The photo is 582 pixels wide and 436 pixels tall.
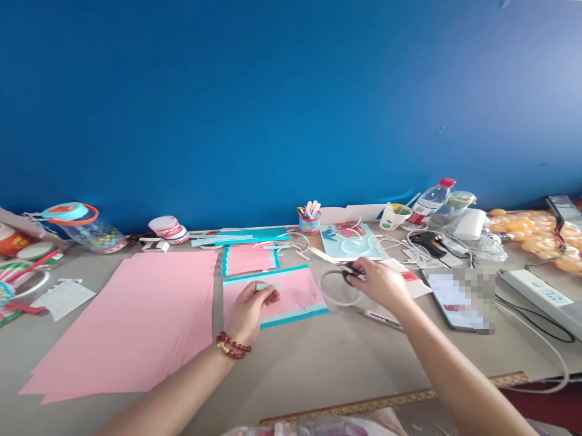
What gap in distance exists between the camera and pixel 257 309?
328mm

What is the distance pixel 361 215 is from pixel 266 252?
13.21 inches

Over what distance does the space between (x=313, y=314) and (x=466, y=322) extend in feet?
1.00

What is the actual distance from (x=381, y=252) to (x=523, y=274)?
12.90 inches

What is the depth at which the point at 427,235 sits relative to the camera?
57.5cm

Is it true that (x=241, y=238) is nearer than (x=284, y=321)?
No

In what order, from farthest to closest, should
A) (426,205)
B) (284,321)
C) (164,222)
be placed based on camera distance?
(426,205)
(164,222)
(284,321)

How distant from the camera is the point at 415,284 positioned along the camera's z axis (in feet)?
1.43

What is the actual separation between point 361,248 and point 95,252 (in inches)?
28.39

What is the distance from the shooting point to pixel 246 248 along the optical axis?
0.53 meters

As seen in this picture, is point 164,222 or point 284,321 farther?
point 164,222

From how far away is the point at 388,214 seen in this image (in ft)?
1.90

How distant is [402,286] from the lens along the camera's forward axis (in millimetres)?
336

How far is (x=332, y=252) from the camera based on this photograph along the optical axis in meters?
0.53

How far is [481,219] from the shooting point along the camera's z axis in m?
0.57

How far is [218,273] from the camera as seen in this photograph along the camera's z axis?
472 mm

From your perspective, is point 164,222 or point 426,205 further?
point 426,205

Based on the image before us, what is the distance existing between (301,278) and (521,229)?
0.70 metres

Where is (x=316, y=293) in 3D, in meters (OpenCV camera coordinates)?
(0.058, 0.226, 0.432)

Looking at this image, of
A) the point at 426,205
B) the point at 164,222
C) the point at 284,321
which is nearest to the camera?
the point at 284,321

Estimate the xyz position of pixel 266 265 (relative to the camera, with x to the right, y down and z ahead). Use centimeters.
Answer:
(-6.3, 16.1, 49.0)

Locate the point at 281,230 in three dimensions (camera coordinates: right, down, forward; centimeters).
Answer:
(-2.9, 5.2, 60.8)

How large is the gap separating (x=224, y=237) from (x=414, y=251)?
1.799 feet
